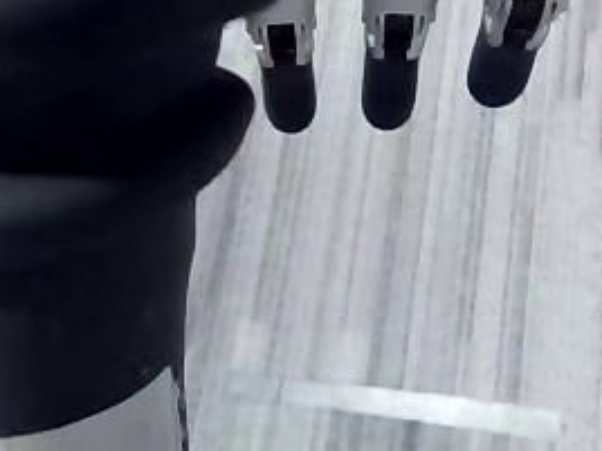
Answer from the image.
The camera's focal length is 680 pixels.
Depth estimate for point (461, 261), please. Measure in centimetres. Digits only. 60.7
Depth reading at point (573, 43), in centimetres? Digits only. 64.7
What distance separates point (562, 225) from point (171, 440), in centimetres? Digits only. 57.4
